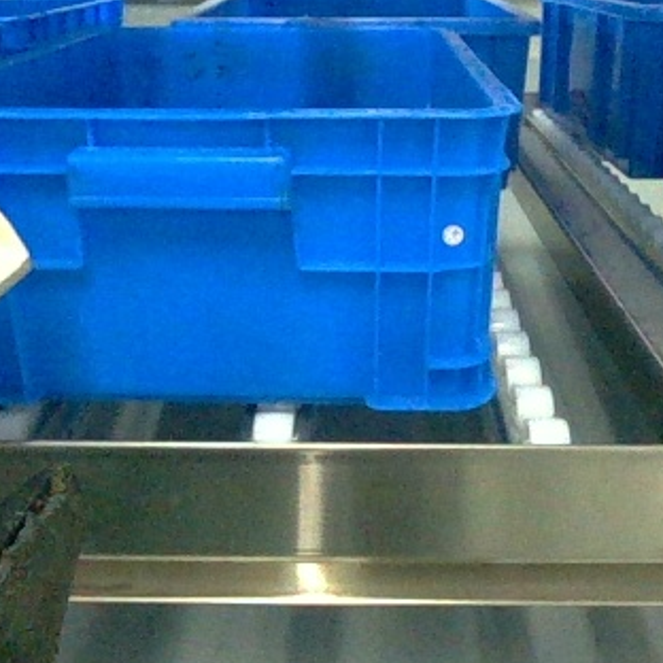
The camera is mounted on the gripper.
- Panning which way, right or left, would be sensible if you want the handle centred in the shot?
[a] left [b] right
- [a]
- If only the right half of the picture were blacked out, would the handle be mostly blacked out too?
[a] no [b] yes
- [a]
